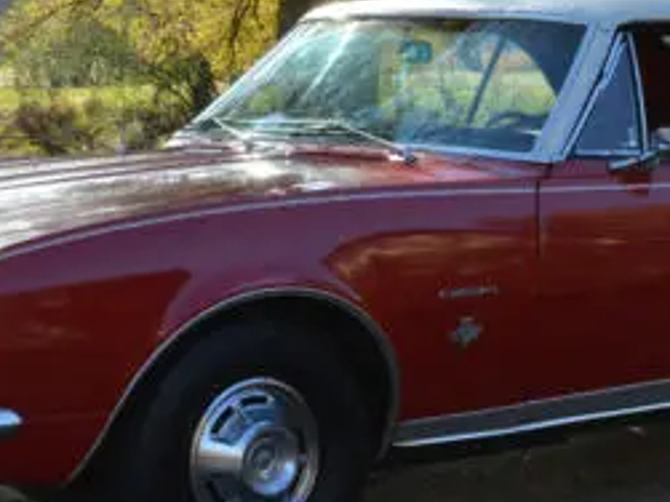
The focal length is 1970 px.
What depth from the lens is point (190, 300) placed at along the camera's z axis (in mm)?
4971

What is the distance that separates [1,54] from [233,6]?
4158 millimetres

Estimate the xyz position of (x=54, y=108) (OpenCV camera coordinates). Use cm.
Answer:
(-460, -235, 3246)

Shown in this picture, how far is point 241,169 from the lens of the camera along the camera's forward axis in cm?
580

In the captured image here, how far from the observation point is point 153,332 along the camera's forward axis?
16.2 feet

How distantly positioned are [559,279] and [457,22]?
1.05 metres

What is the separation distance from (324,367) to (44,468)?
0.81 meters

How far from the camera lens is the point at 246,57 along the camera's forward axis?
2534 centimetres

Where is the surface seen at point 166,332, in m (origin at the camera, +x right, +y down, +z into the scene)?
(-0.42, 0.20, 4.95)

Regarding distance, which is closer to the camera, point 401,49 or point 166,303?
point 166,303

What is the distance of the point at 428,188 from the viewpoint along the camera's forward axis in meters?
5.53

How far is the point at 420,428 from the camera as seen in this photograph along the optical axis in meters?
5.57

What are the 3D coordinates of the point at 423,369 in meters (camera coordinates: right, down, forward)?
(0.25, 0.33, 5.48)

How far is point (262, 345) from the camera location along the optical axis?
202 inches

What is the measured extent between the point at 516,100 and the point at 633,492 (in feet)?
4.67

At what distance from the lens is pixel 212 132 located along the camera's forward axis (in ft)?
21.5

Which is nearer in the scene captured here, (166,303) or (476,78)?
(166,303)

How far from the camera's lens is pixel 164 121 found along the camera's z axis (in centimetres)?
2615

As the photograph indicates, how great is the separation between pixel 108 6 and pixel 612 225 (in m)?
22.0

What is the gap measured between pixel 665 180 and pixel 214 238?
167cm

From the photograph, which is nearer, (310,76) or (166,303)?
(166,303)
